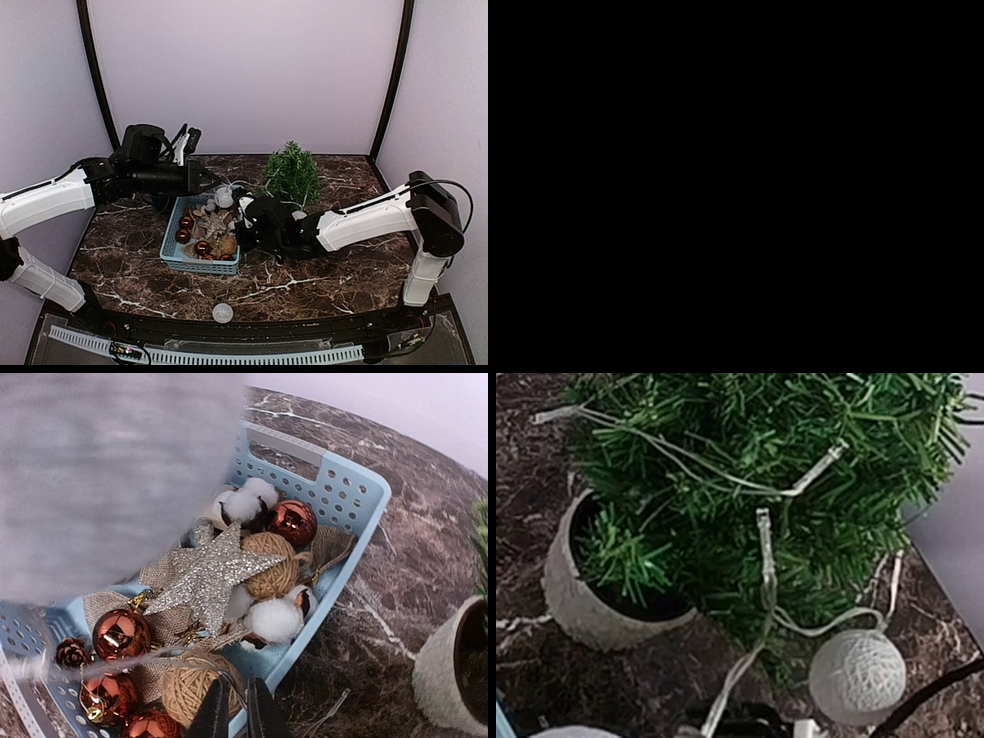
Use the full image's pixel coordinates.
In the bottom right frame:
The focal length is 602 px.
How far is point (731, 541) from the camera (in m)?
0.257
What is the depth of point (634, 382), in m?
0.240
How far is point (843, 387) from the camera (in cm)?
22.3
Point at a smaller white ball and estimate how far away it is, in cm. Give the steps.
Pixel: (857, 677)
Edge pixels: (822, 713), (892, 643)
Size in pixels = √((892 - 822)² + (713 - 643)²) = 99 px
Actual size ≈ 4.9 cm
Distance = focal length × actual size / size in pixels = 602 × 4.9 / 99 = 29.8 cm
